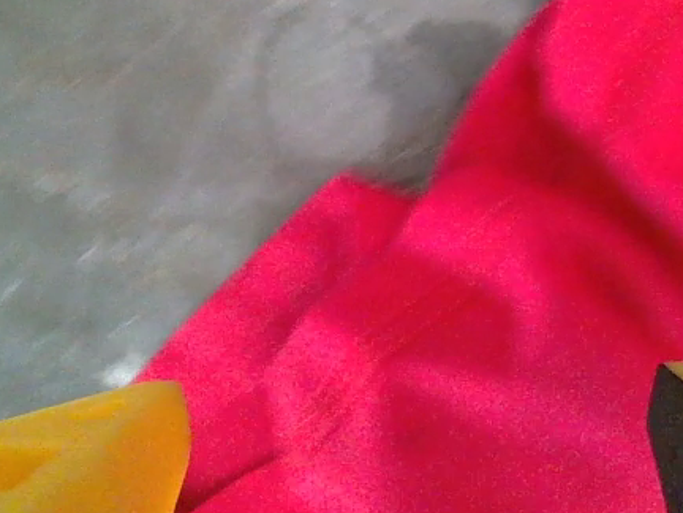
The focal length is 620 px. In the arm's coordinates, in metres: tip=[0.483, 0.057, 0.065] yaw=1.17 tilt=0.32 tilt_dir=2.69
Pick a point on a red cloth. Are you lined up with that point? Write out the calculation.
Red cloth: at (424, 371)
Going straight down, the gripper lands at: (414, 304)
Offset right in the image ~ 0.002 m
Offset up in the image ~ -0.014 m
Image right, in the arm's axes = (cos(yaw), sin(yaw)) = (cos(1.17), sin(1.17)) = (0.390, 0.921)
Image up, in the arm's axes = (-sin(yaw), cos(yaw)) = (-0.921, 0.390)
Move = offset right * image right + offset up * image up = 0.002 * (0.390, 0.921) + (-0.014) * (-0.921, 0.390) = (0.014, -0.004) m
Target = tip + move = (0.483, 0.057) + (0.014, -0.004) = (0.497, 0.053) m
Distance to move = sqrt(0.014**2 + (-0.004)**2) = 0.015 m
Lined up (within 0.02 m)? 0.015 < 0.02, so yes
